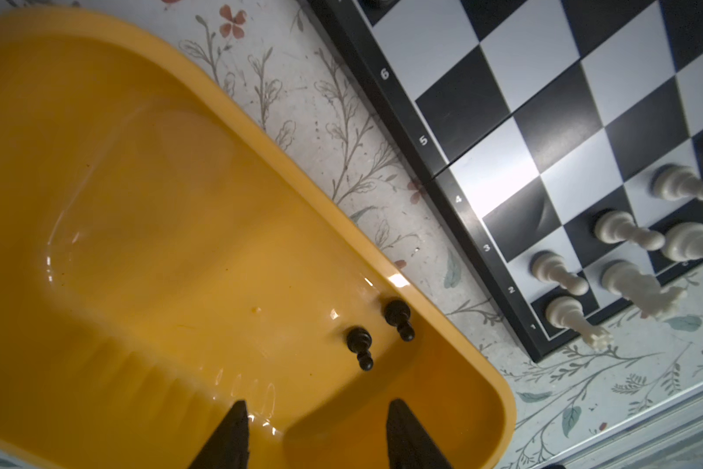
- Which side of the square black-and-silver chequered chessboard located at column 539, row 92 do I nudge, right or left, so it ends up farther from the middle of the image?
- left
- If a curtain were drawn across the photo starting from the left edge, would the square black-and-silver chequered chessboard located at column 539, row 92 be hidden before the centre is?
- no
- Going by the picture, should the yellow tray located at column 134, row 275 be shifted left or right to make it more off-centre?
- left
